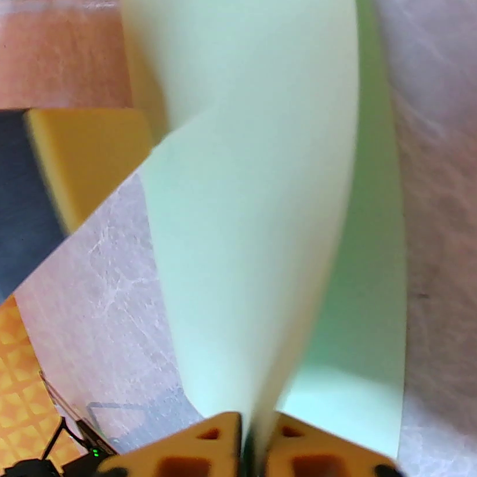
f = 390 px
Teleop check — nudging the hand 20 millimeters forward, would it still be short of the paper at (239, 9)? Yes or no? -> Yes
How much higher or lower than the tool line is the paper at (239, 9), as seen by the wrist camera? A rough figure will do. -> 93 millimeters up in the tool frame.
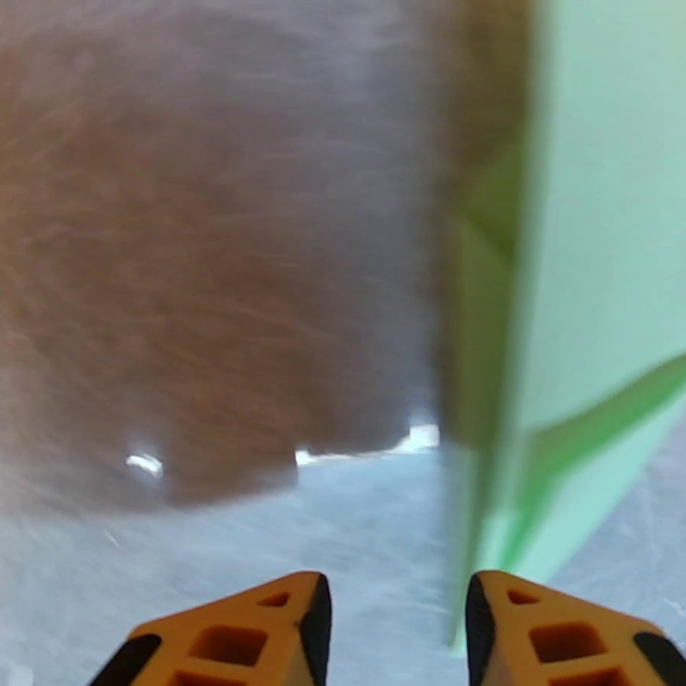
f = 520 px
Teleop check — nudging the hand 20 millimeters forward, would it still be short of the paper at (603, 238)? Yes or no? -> Yes
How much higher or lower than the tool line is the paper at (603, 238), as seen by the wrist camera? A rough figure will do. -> 49 millimeters up in the tool frame.
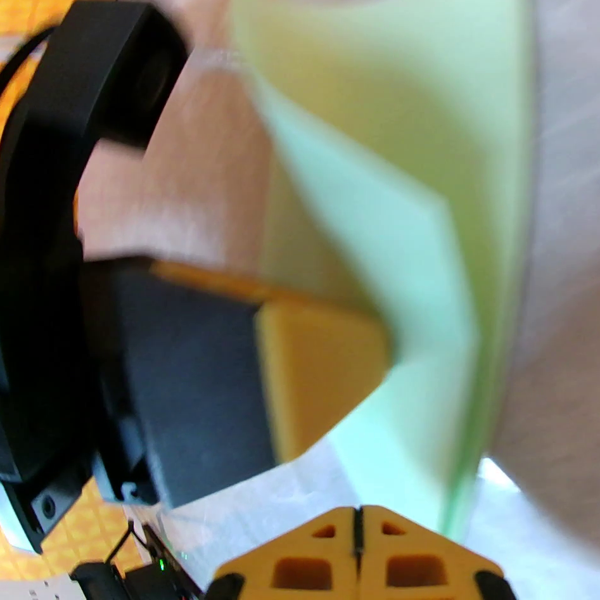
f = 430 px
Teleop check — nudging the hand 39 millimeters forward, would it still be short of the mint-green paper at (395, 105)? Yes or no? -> Yes
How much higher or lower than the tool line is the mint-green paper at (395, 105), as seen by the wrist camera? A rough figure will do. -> 83 millimeters up in the tool frame.
